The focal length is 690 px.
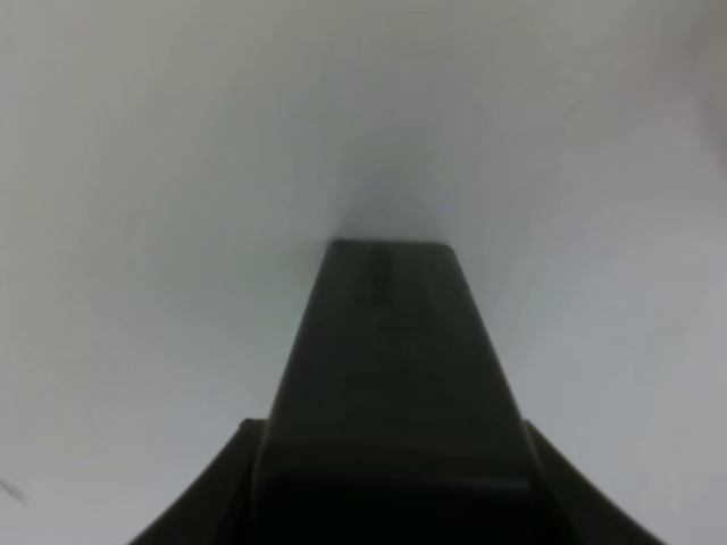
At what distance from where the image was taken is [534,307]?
175 mm

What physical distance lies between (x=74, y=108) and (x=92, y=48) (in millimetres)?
14

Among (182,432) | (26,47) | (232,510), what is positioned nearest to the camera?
(232,510)

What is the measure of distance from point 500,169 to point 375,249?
3.5 cm

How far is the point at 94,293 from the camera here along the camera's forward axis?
17.0cm

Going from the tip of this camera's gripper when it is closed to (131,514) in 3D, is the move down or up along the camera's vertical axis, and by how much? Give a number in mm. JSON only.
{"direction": "down", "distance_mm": 35}

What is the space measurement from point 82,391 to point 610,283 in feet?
0.45

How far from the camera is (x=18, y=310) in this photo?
17.1 centimetres

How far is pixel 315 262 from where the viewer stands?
16.9 centimetres

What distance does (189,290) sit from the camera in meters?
0.17

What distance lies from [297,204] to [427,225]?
0.03 m

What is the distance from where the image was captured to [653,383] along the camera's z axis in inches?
7.21

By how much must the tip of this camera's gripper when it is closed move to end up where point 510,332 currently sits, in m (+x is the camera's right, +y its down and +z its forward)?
(0.033, -0.016, 0.053)

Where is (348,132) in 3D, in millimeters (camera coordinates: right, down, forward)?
(-5, -34, 160)

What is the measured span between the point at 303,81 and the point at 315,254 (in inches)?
1.61

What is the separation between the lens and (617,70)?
159mm

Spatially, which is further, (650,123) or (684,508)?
(684,508)

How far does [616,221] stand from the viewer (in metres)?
0.17

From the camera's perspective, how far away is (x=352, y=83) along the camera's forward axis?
157 millimetres

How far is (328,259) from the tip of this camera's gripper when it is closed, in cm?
4.8

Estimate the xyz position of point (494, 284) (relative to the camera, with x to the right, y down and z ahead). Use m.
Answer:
(0.031, 0.002, 0.173)

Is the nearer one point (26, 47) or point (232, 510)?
point (232, 510)

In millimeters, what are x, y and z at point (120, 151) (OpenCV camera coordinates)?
(-57, -29, 160)

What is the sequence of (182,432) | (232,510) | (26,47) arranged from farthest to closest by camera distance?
(182,432) > (26,47) > (232,510)

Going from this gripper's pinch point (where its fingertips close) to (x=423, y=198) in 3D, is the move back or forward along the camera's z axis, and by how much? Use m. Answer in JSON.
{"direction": "forward", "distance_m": 0.042}

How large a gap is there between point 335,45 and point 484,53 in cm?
3.3

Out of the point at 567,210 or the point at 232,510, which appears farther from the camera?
the point at 567,210
